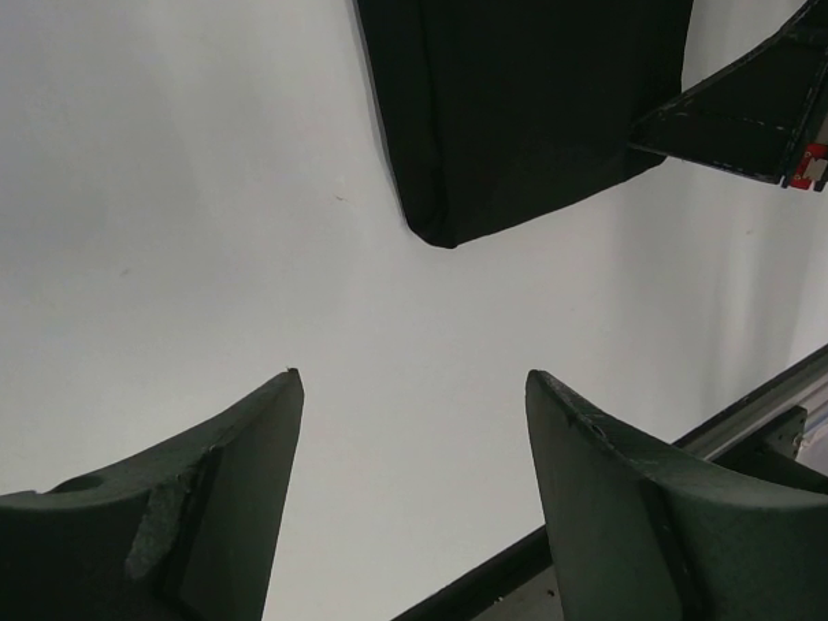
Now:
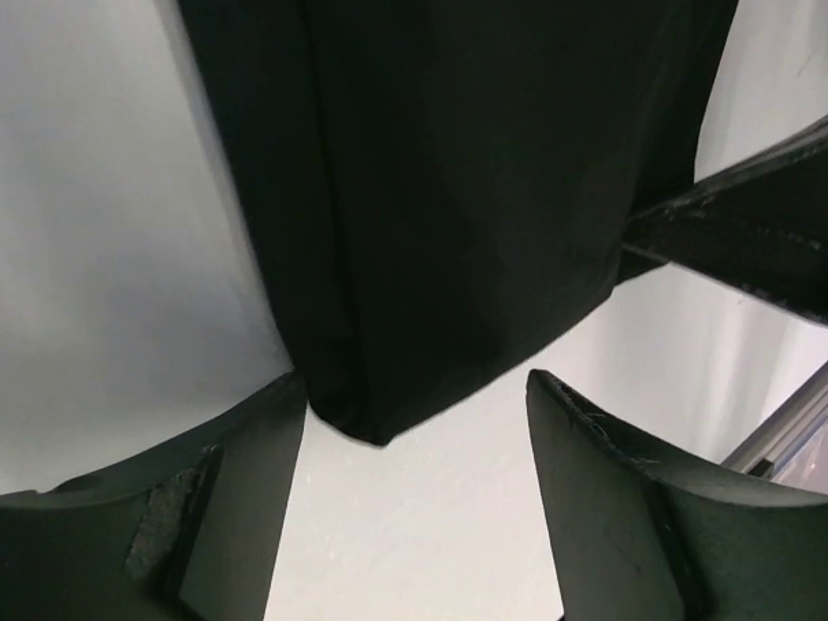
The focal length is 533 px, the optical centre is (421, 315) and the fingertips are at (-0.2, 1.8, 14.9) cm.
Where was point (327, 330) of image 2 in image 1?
[418, 160]
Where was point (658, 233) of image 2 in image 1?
[655, 132]
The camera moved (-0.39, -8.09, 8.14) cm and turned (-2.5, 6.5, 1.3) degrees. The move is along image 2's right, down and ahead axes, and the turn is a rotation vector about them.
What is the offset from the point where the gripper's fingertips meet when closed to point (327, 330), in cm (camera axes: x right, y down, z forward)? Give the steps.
Match in image 1: (418, 160)
Lens distortion: small
Without the rotation = (418, 160) rotated by (2.5, -6.5, -1.3) degrees = (353, 134)
Shift in y = 134 - 330 = -196 px
Pixels from centre = 134 - 315 = -181 px
Depth = (focal length * move down - pixels from centre * move ahead) / shift = (533 * (-8.09) - (-181) * 8.14) / (-196) = (-4311.97 - (-1473.34)) / (-196) = -2838.63 / (-196) = 14.5 cm
Right of the camera = (x - centre x) * depth / focal length = (327 - 421) * 14.5 / 533 = -2.6 cm
Down from the camera = (y - centre y) * depth / focal length = (330 - 315) * 14.5 / 533 = 0.4 cm
From the fingertips = (right, down, depth) - fingertips = (-2.6, 0.4, 14.5) - (-0.2, 1.8, 14.9) = (-2.4, -1.4, -0.4) cm
Between the fingers? maybe
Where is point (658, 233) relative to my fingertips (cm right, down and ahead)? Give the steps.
Match in image 1: (655, 132)
Lens distortion: small
Without the rotation = (655, 132) rotated by (2.5, -6.5, -1.3) degrees = (585, 109)
Shift in y = 109 - 233 = -124 px
Pixels from centre = 109 - 315 = -206 px
Depth = (focal length * move down - pixels from centre * move ahead) / shift = (533 * (-8.09) - (-206) * 8.14) / (-124) = (-4311.97 - (-1676.84)) / (-124) = -2635.13 / (-124) = 21.3 cm
Right of the camera = (x - centre x) * depth / focal length = (658 - 421) * 21.3 / 533 = 9.5 cm
Down from the camera = (y - centre y) * depth / focal length = (233 - 315) * 21.3 / 533 = -3.3 cm
From the fingertips = (right, down, depth) - fingertips = (9.5, -3.3, 21.3) - (-0.2, 1.8, 14.9) = (9.7, -5.1, 6.4) cm
Between the fingers? no
